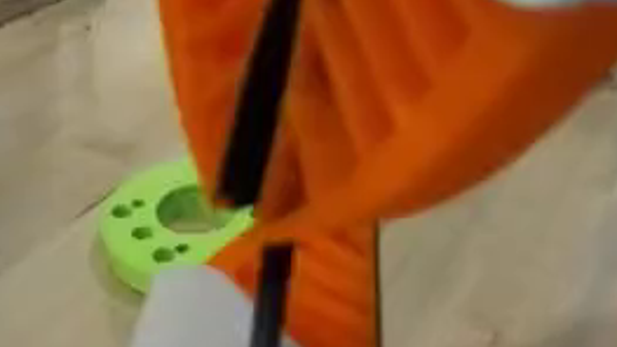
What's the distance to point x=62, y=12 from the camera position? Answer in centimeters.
61.7 cm
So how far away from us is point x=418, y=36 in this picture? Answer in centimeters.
11.4 cm
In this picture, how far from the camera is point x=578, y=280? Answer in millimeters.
404 mm
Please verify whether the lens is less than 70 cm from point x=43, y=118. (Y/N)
Y
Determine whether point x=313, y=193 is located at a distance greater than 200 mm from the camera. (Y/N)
N
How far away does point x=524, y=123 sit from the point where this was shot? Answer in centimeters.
11.2 cm
